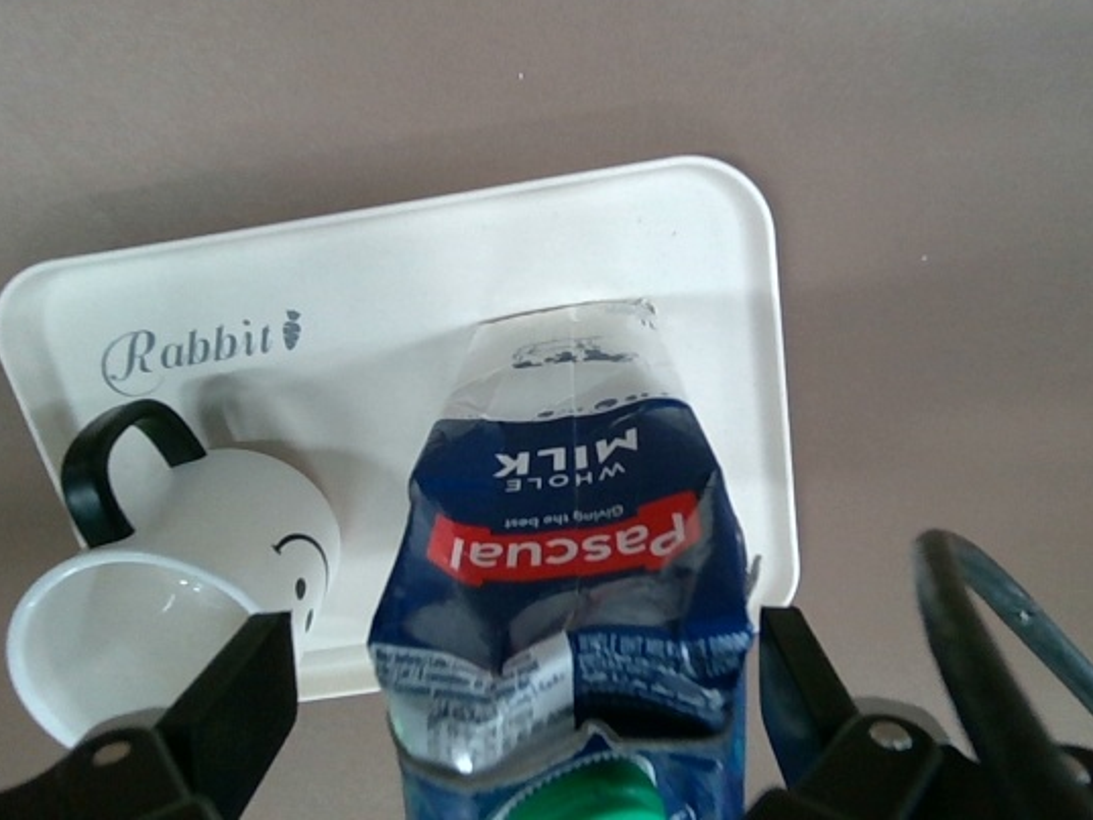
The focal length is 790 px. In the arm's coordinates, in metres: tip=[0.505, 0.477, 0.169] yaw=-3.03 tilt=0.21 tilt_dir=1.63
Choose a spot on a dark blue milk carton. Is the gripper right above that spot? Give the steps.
Dark blue milk carton: at (562, 625)
Where the gripper would land: (527, 621)
Error right in the picture ≈ 0.009 m
Error up in the picture ≈ 0.022 m
Picture right, in the arm's axes = (cos(yaw), sin(yaw)) = (cos(-3.03), sin(-3.03)) = (-0.994, -0.111)
Picture up, in the arm's axes = (-sin(yaw), cos(yaw)) = (0.111, -0.994)
Move = error right * picture right + error up * picture up = 0.009 * (-0.994, -0.111) + 0.022 * (0.111, -0.994) = (-0.007, -0.023) m
New position = tip + move = (0.505, 0.477) + (-0.007, -0.023) = (0.498, 0.454) m
Length of the move = sqrt((-0.007)^2 + (-0.023)^2) = 0.024 m
Lined up (within 0.02 m)? 0.024 >= 0.02, so no
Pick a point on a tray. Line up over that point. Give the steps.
Tray: at (304, 340)
Where the gripper would land: (527, 621)
Error right in the picture ≈ -0.100 m
Error up in the picture ≈ 0.006 m
Picture right, in the arm's axes = (cos(yaw), sin(yaw)) = (cos(-3.03), sin(-3.03)) = (-0.994, -0.111)
Picture up, in the arm's axes = (-sin(yaw), cos(yaw)) = (0.111, -0.994)
Move = error right * picture right + error up * picture up = -0.100 * (-0.994, -0.111) + 0.006 * (0.111, -0.994) = (0.100, 0.005) m
New position = tip + move = (0.505, 0.477) + (0.100, 0.005) = (0.605, 0.482) m
Length of the move = sqrt(0.100^2 + 0.005^2) = 0.100 m
Already lined up (within 0.02 m)? 0.100 >= 0.02, so no
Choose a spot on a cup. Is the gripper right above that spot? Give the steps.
Cup: at (114, 631)
Where the gripper would land: (527, 621)
Error right in the picture ≈ -0.174 m
Error up in the picture ≈ -0.100 m
Picture right, in the arm's axes = (cos(yaw), sin(yaw)) = (cos(-3.03), sin(-3.03)) = (-0.994, -0.111)
Picture up, in the arm's axes = (-sin(yaw), cos(yaw)) = (0.111, -0.994)
Move = error right * picture right + error up * picture up = -0.174 * (-0.994, -0.111) + (-0.100) * (0.111, -0.994) = (0.162, 0.119) m
New position = tip + move = (0.505, 0.477) + (0.162, 0.119) = (0.667, 0.596) m
Length of the move = sqrt(0.162^2 + 0.119^2) = 0.201 m
Lined up (within 0.02 m)? 0.201 >= 0.02, so no
